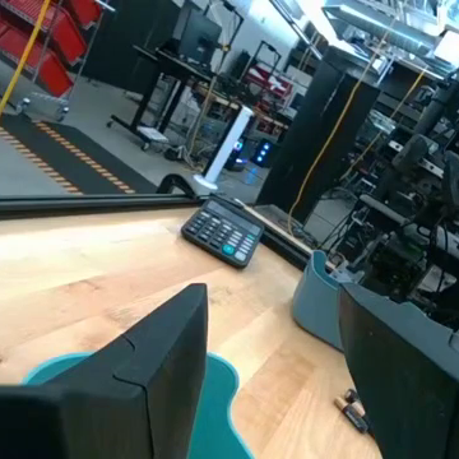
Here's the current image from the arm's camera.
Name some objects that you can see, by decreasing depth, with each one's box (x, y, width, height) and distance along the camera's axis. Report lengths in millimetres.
1. computer monitor: [177, 9, 45, 56], 4568 mm
2. black desk: [108, 46, 104, 103], 4554 mm
3. black calculator: [181, 199, 82, 69], 698 mm
4. teal plastic object: [292, 250, 51, 102], 561 mm
5. teal plastic object: [22, 352, 232, 107], 266 mm

